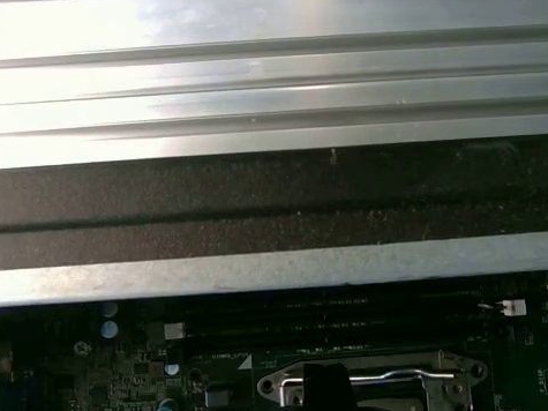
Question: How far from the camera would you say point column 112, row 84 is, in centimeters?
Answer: 24.3

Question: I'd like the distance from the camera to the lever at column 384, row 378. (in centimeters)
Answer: 19.9

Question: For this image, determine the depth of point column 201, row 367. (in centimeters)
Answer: 20.6

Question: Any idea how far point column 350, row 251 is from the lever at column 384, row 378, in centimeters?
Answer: 15.9

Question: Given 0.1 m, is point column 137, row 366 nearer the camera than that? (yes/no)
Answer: no

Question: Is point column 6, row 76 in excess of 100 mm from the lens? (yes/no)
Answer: yes

